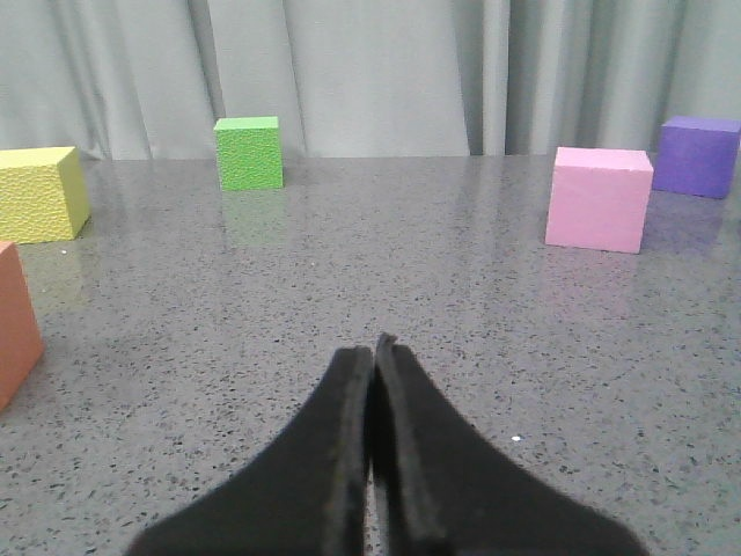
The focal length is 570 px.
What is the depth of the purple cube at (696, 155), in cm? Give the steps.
Actual size: about 6.9 cm
Edges: (692, 193), (702, 118)
Size in the image = sqrt((702 - 692)^2 + (193 - 118)^2) = 76 px
Depth = focal length * actual size / size in the image = 570 * 6.9 / 76 = 51.8 cm
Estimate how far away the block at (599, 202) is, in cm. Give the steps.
Actual size: about 7.4 cm
Edges: (594, 248), (605, 150)
Size in the image = sqrt((605 - 594)^2 + (248 - 150)^2) = 99 px
Depth = focal length * actual size / size in the image = 570 * 7.4 / 99 = 42.6 cm
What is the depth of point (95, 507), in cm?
20.2
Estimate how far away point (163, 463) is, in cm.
22.1
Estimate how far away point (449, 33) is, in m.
0.631
